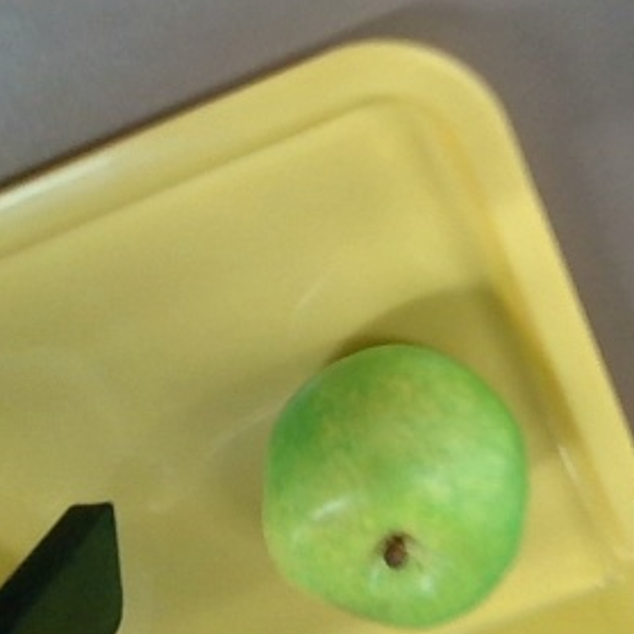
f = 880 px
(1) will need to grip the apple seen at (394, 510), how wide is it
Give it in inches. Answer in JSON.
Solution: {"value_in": 3.1}
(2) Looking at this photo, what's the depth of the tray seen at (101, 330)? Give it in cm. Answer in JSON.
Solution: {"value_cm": 29.4}
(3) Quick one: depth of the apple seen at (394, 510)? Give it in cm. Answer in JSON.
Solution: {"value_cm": 24.3}
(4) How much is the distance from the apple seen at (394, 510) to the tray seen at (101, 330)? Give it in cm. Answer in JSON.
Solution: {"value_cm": 12.0}
